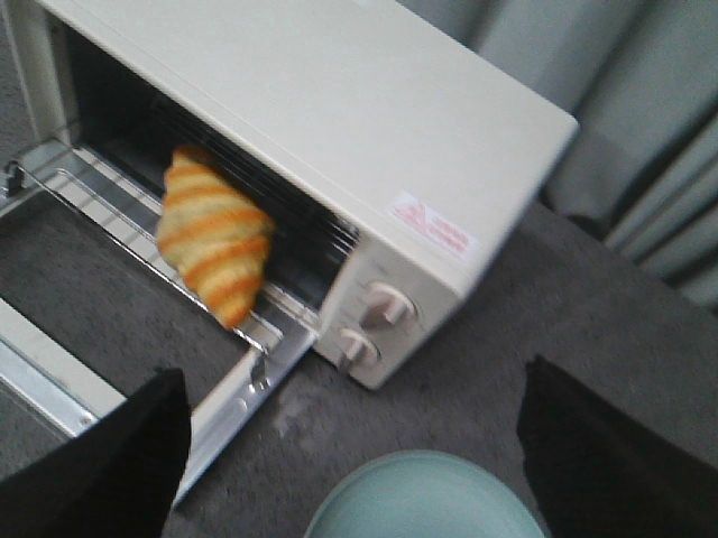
depth of the surface at (653, 373): 22.2 inches
true distance the surface at (653, 373) to the surface at (339, 157): 16.9 inches
depth to the surface at (273, 293): 17.6 inches
the surface at (401, 129) depth value: 13.8 inches
depth reading for the surface at (562, 346): 21.7 inches
the surface at (263, 105) depth value: 12.9 inches
distance camera to the surface at (230, 348): 17.9 inches
